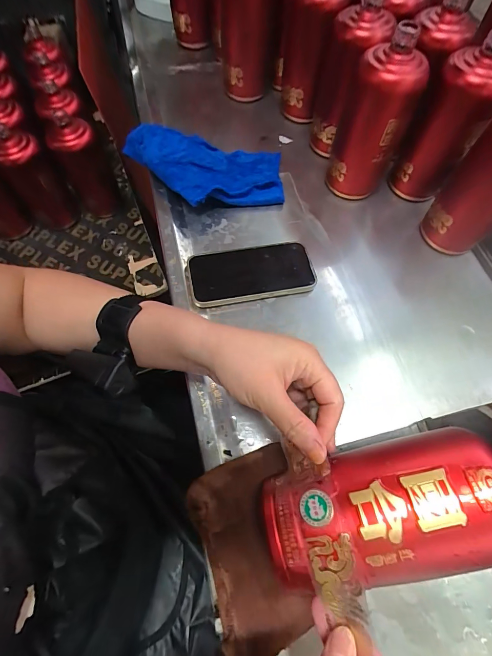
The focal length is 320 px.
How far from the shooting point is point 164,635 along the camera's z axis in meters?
0.331

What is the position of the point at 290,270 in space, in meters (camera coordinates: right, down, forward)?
(0.057, -0.074, 0.403)

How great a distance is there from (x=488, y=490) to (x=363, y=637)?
4.40 inches

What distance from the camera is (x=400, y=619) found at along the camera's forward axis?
270 mm

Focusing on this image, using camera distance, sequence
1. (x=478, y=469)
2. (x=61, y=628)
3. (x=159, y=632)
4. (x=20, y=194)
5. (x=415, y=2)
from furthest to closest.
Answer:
(x=20, y=194), (x=415, y=2), (x=159, y=632), (x=61, y=628), (x=478, y=469)

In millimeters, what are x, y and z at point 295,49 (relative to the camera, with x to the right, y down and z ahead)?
(81, -453, 513)

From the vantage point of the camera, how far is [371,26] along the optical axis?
1.244ft

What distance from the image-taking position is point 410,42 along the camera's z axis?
33.1 centimetres

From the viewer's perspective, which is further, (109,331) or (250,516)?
(109,331)

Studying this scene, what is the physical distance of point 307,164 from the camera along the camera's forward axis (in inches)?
20.24

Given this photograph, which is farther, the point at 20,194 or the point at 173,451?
the point at 20,194

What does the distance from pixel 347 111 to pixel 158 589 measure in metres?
0.620

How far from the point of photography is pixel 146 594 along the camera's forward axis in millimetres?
337

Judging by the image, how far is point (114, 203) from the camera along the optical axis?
628 millimetres

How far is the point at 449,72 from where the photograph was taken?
36.3 centimetres

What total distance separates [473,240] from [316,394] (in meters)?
0.337

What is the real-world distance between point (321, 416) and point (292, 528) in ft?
0.256

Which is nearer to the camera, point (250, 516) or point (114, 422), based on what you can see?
point (250, 516)

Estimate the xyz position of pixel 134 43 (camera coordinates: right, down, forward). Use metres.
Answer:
(-0.201, -0.513, 0.569)

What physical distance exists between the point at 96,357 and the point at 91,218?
0.461m

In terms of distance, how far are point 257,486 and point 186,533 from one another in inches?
5.83

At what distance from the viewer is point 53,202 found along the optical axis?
0.581 metres

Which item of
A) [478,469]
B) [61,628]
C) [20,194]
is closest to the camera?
[478,469]
